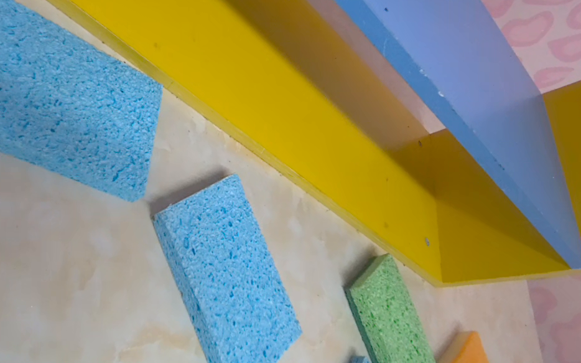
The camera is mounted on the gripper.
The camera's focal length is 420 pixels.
(1) Determine whether pixel (468, 97) is located at a distance greater than 600 millimeters from the camera.
Solution: no
(2) Give me the depth of pixel (483, 37). Use millimeters. Digits only.
Solution: 401
(3) How far apart, point to point, are pixel (483, 37) and pixel (208, 285) in millimeters? Digits only.
Solution: 321
(4) Give me the range from the camera to pixel (307, 182). Use millimeters. Digits only.
Solution: 372
(5) How far off is pixel (283, 17) from whoever took this picture in millimeters? Digits only.
Solution: 409
(6) What depth would a depth sensor at the camera report for pixel (208, 285) in millimeters? Digits only.
Solution: 260
(7) Pixel (366, 93) is how far from the camera in millimeters? Digits only.
Solution: 501
(8) What's the 3D distance pixel (283, 17) to pixel (307, 182) in millimeters? Digits only.
Solution: 157
